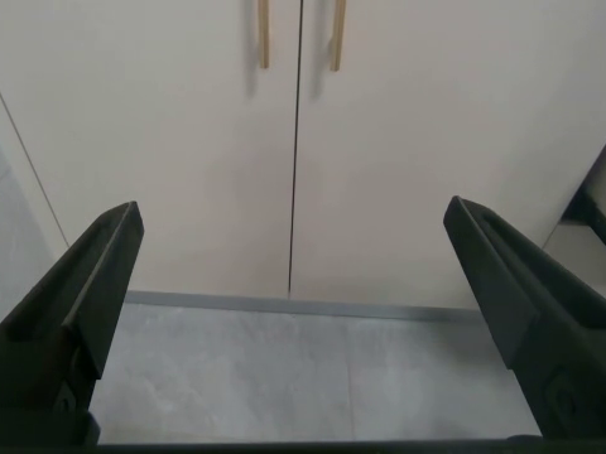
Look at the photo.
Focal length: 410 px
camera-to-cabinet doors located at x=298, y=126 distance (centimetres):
54.8
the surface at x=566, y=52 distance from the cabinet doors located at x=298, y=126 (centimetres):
31.6
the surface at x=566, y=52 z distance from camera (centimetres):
48.4
